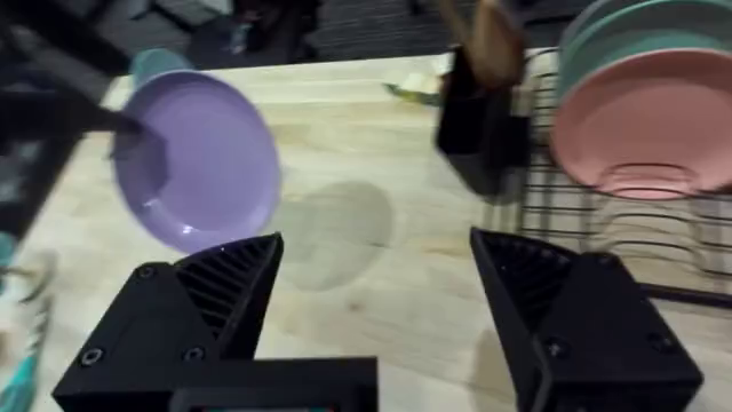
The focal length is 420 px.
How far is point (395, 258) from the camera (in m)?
0.527
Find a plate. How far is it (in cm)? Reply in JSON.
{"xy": [207, 172], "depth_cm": 40.6}
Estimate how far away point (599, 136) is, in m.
0.423
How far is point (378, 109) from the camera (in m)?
0.647
